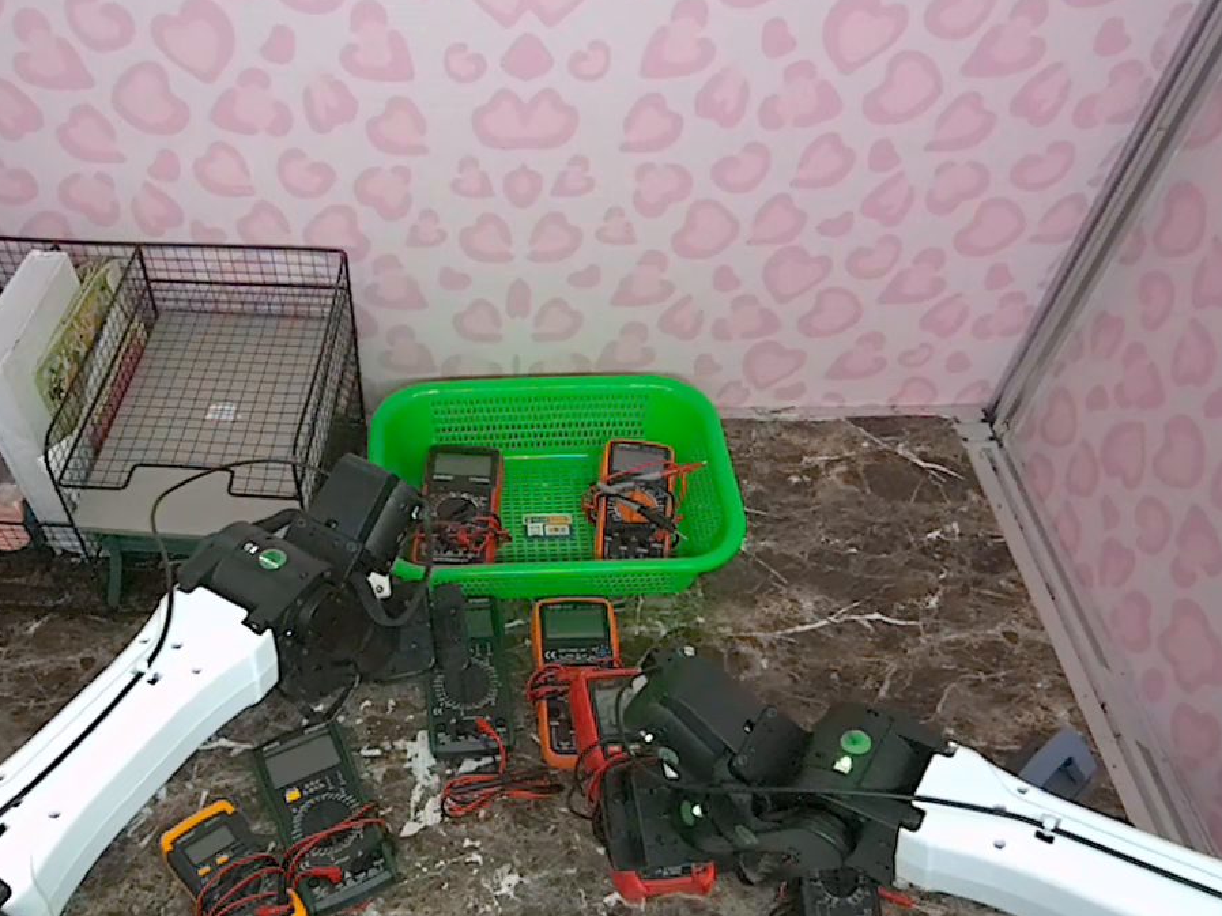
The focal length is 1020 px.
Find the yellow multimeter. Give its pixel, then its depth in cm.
(238, 890), 82.6 cm
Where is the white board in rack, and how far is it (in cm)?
(0, 368), 90.6 cm
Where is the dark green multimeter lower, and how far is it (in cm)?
(327, 799), 89.3 cm
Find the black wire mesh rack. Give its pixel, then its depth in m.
(101, 388), 0.984 m
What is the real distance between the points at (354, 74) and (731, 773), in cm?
71.8
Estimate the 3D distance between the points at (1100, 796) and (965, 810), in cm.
54.4
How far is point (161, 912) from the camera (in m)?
0.86
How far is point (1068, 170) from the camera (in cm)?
102.5
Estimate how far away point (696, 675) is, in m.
0.59
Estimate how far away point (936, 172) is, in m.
1.03
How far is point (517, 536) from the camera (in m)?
1.11
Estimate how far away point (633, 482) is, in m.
1.09
